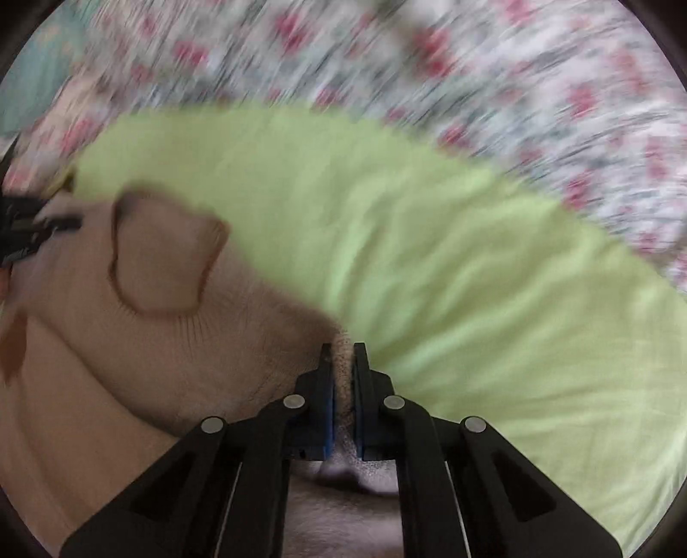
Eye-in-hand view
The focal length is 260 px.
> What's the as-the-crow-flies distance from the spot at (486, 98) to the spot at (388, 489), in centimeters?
That's roughly 28.9 cm.
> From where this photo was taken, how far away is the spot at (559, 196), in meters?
Its depth is about 0.185 m.
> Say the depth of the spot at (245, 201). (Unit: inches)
It's about 6.8 in away.
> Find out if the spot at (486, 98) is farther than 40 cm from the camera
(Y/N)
N
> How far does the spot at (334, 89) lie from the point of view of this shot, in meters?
Roughly 0.228 m from the viewpoint.
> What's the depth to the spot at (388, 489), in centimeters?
It's 8.7 cm away.
